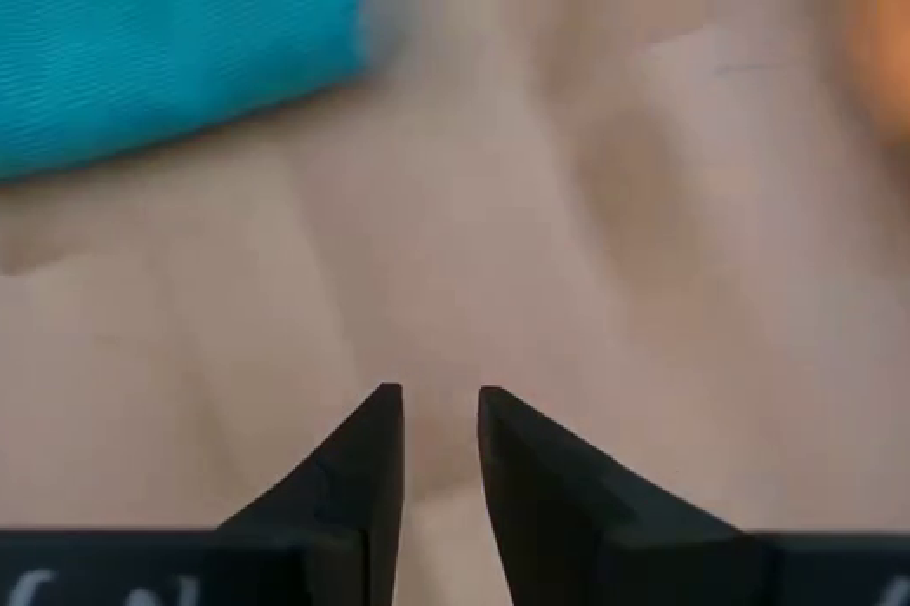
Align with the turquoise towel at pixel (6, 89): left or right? left
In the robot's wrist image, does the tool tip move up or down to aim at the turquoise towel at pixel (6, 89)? up
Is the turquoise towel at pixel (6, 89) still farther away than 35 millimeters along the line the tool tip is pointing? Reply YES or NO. YES
